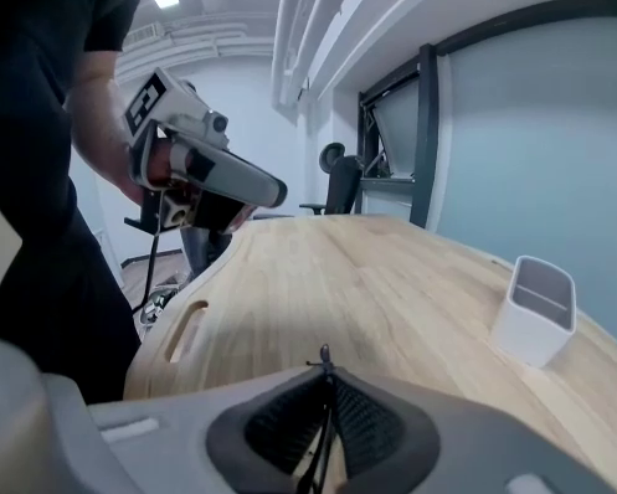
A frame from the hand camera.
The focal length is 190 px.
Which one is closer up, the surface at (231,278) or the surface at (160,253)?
surface at (231,278)
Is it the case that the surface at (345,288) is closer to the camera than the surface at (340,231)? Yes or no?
Yes
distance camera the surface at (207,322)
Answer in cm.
23.2
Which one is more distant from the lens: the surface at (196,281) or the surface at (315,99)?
surface at (315,99)
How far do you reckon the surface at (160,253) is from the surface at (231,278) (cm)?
321.1
